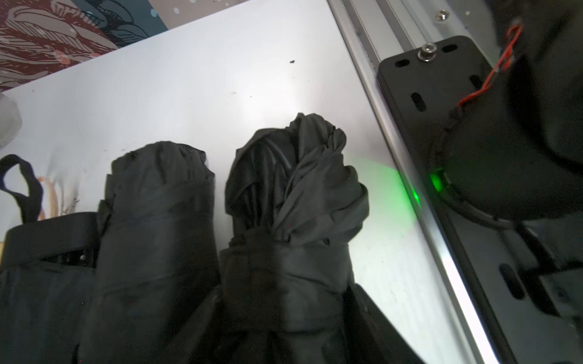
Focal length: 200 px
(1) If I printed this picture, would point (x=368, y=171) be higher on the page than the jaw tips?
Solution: Yes
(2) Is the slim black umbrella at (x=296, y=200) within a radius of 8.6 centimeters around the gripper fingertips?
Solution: Yes
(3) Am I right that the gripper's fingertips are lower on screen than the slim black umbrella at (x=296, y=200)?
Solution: Yes
